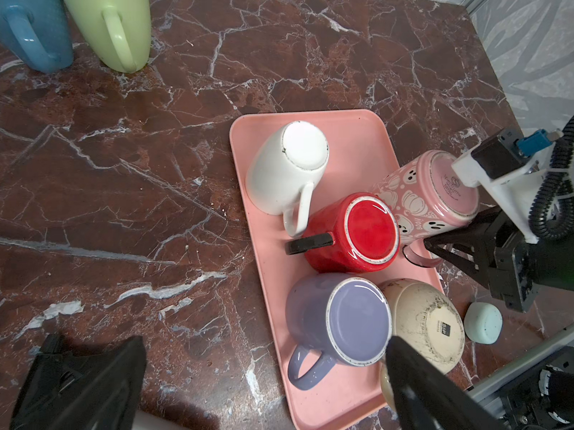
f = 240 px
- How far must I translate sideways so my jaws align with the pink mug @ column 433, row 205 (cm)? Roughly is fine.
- Just about 17 centimetres to the right.
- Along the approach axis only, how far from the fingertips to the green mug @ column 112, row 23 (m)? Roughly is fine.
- Around 0.22 metres forward.
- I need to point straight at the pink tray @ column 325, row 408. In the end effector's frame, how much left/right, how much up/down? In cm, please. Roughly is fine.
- Shift 7 centimetres to the right and 23 centimetres down.
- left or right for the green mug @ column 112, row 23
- Easy: left.
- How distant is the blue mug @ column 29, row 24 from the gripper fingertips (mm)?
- That's about 314 millimetres.
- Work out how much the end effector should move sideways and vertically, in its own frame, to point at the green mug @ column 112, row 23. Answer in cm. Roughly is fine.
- The in-plane displacement from the gripper axis to the green mug @ column 112, row 23 amounts to 14 centimetres to the left and 14 centimetres up.
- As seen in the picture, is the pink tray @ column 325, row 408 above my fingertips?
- Nope.
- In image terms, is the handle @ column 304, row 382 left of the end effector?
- Nope.
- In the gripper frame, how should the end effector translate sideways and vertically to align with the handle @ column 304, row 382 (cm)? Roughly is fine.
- In the gripper's own frame, pointing the fingers straight at the handle @ column 304, row 382 calls for a shift of 4 centimetres to the right and 15 centimetres down.
